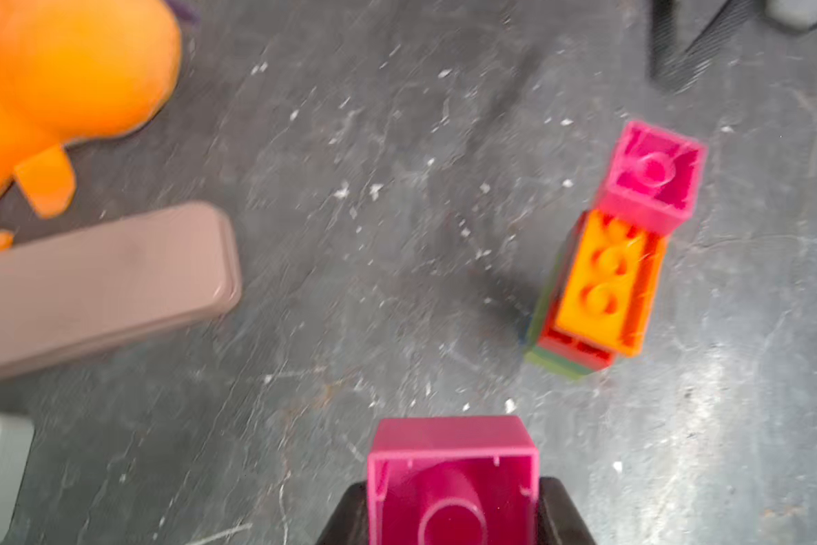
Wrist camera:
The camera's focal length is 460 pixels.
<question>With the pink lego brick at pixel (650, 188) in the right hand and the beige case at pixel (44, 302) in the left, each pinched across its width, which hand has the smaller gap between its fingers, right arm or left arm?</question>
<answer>right arm</answer>
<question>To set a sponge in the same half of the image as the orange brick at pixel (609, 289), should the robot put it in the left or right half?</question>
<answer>right</answer>
